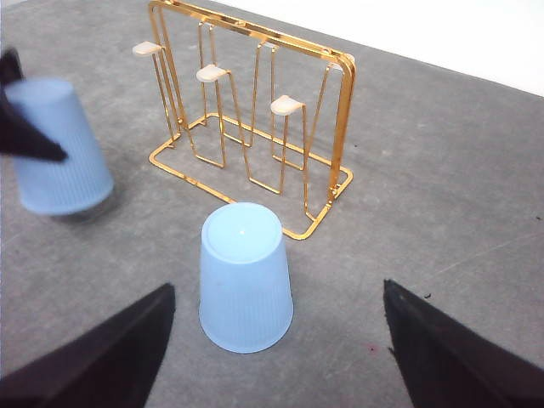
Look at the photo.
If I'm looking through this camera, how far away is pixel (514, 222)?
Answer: 42.8 centimeters
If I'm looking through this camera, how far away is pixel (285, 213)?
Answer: 42.6 centimeters
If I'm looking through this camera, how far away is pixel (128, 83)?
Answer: 60.7 centimeters
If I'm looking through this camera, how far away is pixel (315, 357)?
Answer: 31.7 centimeters
